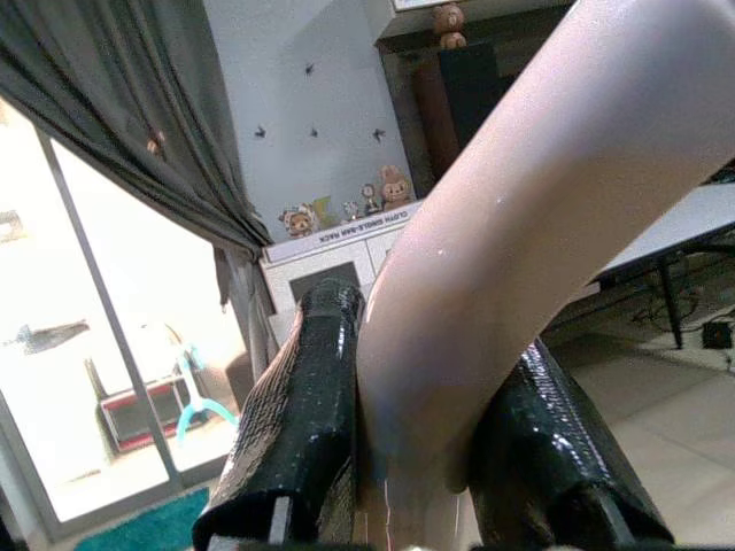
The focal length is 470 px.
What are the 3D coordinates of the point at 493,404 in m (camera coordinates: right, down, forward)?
(0.017, 0.018, 0.064)

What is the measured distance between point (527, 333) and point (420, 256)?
0.02 metres

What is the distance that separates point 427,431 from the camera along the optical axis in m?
0.06

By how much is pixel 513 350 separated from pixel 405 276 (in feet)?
0.06

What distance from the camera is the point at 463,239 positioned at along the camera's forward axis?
0.06 metres

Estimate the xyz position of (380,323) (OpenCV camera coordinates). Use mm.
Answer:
(2, 7, 62)

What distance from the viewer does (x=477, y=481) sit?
6.7cm

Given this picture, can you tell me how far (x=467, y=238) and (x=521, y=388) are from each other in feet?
0.07

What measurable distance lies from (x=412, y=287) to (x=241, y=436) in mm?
28

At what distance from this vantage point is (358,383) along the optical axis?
6.5 cm

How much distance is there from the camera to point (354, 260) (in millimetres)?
1393

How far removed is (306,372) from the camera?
2.45 inches

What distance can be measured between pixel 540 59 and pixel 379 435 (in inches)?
2.20

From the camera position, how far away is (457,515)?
0.07m

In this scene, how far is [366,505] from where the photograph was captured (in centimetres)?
7.0

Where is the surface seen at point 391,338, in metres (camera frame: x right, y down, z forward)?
(0.003, 0.008, 0.060)

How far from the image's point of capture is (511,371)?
65mm
